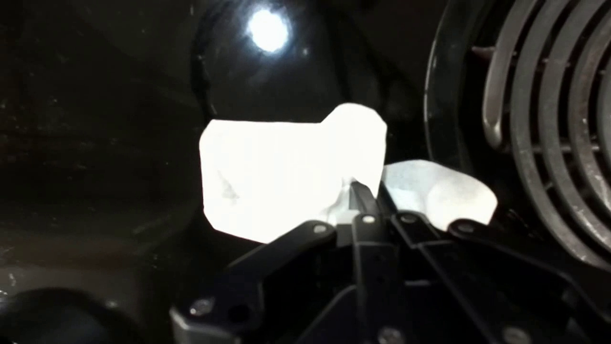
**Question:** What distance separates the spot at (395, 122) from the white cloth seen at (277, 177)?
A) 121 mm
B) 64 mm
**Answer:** B

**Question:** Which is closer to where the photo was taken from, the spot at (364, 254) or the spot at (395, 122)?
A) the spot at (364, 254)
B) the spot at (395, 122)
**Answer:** A

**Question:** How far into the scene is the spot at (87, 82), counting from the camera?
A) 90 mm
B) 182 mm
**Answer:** B

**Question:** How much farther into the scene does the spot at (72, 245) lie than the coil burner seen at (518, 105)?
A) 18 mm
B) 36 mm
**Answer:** B

